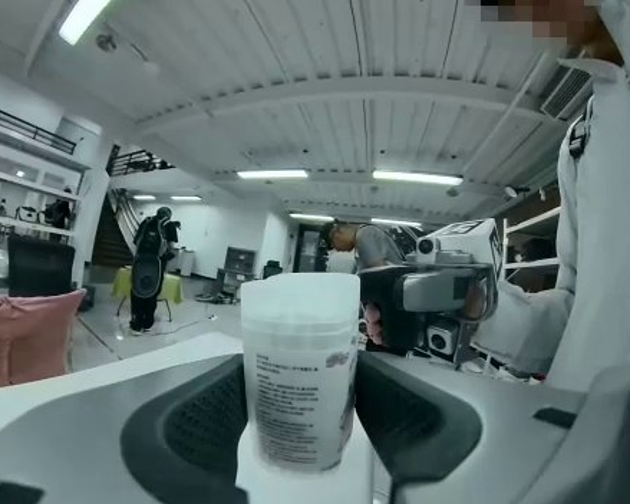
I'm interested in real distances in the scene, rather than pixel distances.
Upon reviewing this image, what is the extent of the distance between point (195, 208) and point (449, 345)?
21.157 ft

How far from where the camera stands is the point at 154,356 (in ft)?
1.61

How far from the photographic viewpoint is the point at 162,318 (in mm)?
2779

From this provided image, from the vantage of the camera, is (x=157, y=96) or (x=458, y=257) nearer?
(x=458, y=257)

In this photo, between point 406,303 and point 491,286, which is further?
point 491,286

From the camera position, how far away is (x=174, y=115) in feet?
7.80

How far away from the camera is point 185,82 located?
1.89 metres

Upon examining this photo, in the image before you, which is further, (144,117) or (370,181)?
(370,181)

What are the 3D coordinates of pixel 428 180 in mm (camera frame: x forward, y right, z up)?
(2934, 1667, 1041)

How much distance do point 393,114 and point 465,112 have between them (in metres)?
0.82

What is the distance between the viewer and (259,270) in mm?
5352

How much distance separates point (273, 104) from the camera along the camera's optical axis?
2.08m

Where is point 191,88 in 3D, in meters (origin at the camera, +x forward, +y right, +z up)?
(1.993, -1.447, 1.967)

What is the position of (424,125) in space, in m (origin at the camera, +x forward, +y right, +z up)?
(2.330, 1.362, 1.546)

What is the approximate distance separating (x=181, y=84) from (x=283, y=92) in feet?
4.17

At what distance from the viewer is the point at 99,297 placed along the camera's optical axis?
8.516 feet

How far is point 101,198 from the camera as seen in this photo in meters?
3.46

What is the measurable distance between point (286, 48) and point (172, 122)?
1.94 m

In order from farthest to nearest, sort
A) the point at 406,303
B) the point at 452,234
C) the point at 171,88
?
1. the point at 171,88
2. the point at 452,234
3. the point at 406,303

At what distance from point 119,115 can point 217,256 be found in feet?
12.75

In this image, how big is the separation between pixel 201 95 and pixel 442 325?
3182 mm

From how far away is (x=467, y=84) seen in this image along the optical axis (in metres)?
1.49

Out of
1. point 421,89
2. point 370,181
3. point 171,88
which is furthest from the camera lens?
point 370,181
